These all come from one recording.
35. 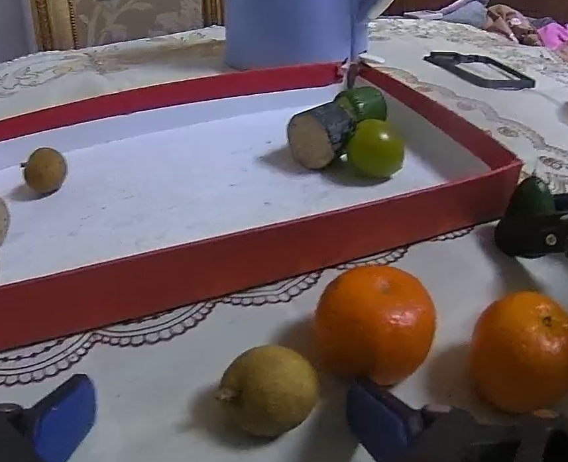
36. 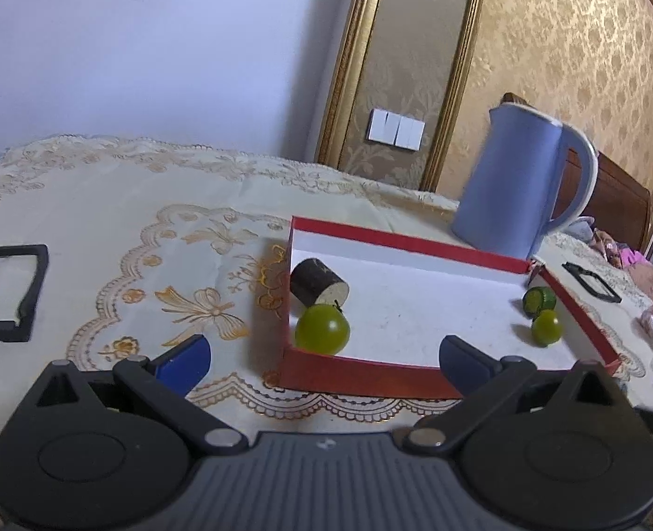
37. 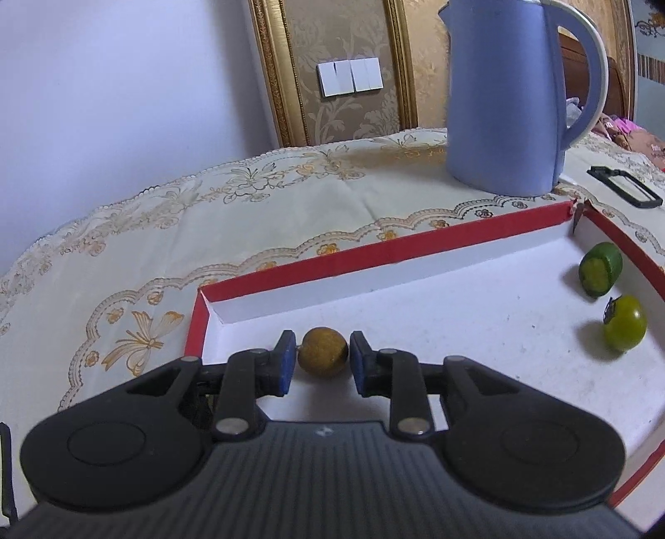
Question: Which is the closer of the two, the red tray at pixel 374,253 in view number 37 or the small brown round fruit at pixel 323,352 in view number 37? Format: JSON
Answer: {"result": "small brown round fruit"}

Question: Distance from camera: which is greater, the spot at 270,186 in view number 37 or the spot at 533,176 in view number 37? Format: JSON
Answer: {"result": "spot at 270,186 in view number 37"}

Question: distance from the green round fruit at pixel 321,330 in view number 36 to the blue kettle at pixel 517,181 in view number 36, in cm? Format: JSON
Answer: {"result_cm": 39.1}

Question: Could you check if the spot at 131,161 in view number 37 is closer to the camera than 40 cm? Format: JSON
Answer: {"result": false}

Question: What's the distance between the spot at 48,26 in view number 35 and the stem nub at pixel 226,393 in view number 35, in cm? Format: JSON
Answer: {"result_cm": 85.3}

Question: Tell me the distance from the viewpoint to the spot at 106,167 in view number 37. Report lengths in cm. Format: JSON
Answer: {"result_cm": 64.9}

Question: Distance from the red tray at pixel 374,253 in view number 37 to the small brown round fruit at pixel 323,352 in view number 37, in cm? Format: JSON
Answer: {"result_cm": 8.1}

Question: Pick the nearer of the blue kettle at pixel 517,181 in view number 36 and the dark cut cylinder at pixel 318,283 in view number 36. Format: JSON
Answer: {"result": "dark cut cylinder"}

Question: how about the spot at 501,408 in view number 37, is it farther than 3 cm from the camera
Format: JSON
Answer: {"result": true}

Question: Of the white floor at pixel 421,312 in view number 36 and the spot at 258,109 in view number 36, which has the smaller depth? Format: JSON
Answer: {"result": "white floor at pixel 421,312 in view number 36"}

